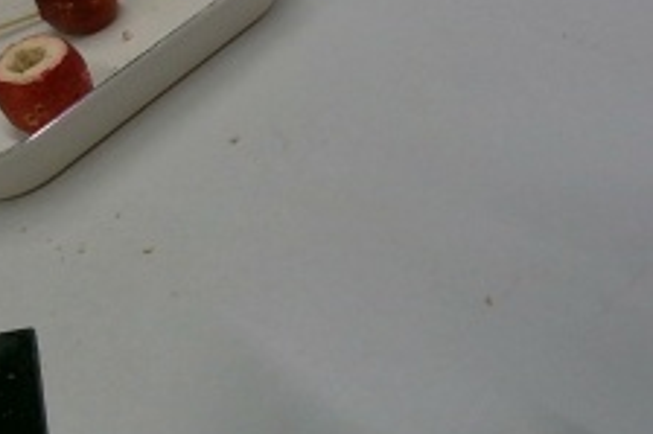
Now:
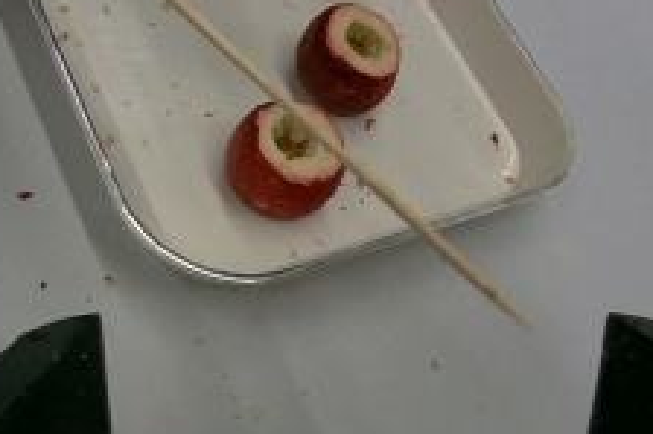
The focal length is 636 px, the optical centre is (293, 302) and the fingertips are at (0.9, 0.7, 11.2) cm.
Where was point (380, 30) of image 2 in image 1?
out of view
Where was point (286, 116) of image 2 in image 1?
[18, 51]
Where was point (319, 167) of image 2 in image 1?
[47, 62]
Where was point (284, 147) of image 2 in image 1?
[19, 68]
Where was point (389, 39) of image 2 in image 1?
out of view
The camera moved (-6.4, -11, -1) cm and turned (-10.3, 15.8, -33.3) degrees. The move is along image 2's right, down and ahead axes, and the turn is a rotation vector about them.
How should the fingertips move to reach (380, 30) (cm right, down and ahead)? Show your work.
Same point in image 1: out of view, so can't triangulate
Estimated depth ≈ 18.8 cm
Right of the camera = (x - centre x) * depth / focal length = (380 - 293) * 18.8 / 636 = 2.6 cm
Down from the camera = (y - centre y) * depth / focal length = (30 - 302) * 18.8 / 636 = -8.0 cm
From the fingertips = (right, down, depth) - fingertips = (2.6, -8.0, 18.8) - (0.9, 0.7, 11.2) = (1.7, -8.7, 7.6) cm
Between the fingers? no
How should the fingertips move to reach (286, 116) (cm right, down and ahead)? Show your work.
Same point in image 1: (18, 51)
Lens distortion: small
Without the rotation = (18, 51) rotated by (10.3, -15.8, 33.3) degrees = (24, -343)
Parallax in y = -343 - 116 = -459 px
Pixels from centre = -343 - 302 = -645 px
Depth = (focal length * move down - pixels from centre * move ahead) / parallax = (636 * (-11) - (-645) * (-1)) / (-459) = (-6996 - 645) / (-459) = -7641 / (-459) = 16.6 cm
Right of the camera = (x - centre x) * depth / focal length = (286 - 293) * 16.6 / 636 = -0.2 cm
Down from the camera = (y - centre y) * depth / focal length = (116 - 302) * 16.6 / 636 = -4.9 cm
From the fingertips = (right, down, depth) - fingertips = (-0.2, -4.9, 16.6) - (0.9, 0.7, 11.2) = (-1.1, -5.6, 5.4) cm
Between the fingers? no
